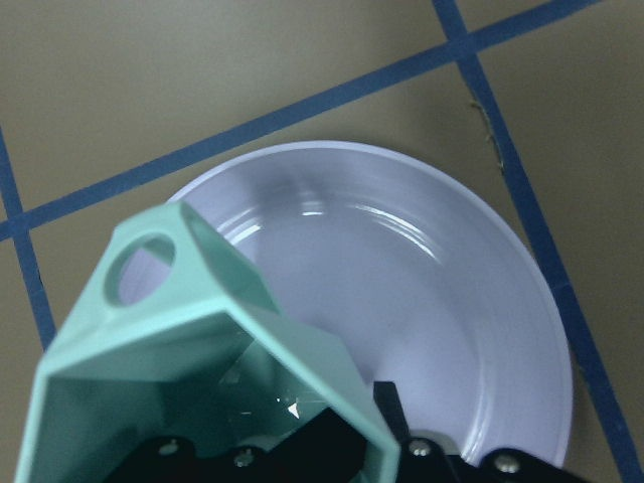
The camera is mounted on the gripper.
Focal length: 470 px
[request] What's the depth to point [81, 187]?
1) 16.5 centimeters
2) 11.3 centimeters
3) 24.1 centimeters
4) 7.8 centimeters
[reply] 3
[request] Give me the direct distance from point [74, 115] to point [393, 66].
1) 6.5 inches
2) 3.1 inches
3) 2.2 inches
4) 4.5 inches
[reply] 1
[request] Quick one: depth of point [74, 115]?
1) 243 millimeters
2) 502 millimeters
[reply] 1
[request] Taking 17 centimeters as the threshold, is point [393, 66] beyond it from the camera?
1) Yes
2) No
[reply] 1
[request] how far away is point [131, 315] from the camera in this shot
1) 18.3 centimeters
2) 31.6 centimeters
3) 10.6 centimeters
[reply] 3
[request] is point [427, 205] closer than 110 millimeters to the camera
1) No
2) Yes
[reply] 1
